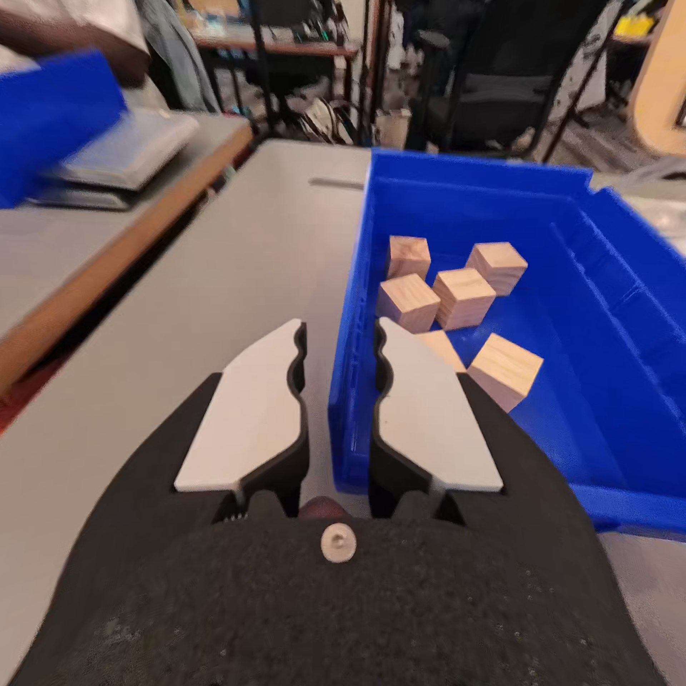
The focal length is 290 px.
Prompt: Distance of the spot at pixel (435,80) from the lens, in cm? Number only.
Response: 126.2

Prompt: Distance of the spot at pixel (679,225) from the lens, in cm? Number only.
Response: 40.5

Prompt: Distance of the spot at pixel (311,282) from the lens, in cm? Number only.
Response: 31.3

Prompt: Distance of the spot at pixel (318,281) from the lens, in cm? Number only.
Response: 31.5

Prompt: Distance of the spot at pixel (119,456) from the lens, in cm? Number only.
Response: 19.4

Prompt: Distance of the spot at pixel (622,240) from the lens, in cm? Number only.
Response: 22.8

